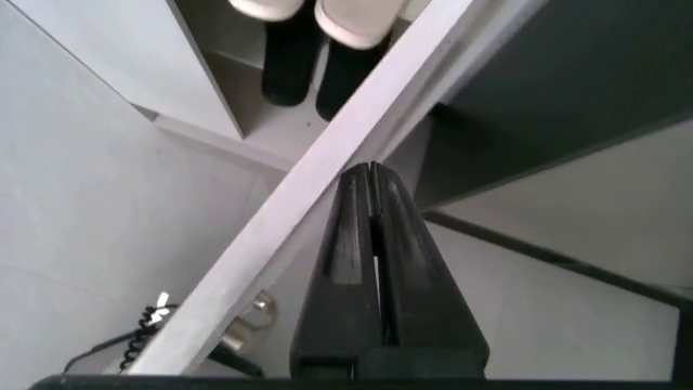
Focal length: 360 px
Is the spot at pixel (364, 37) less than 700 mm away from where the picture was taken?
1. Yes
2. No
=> 1.
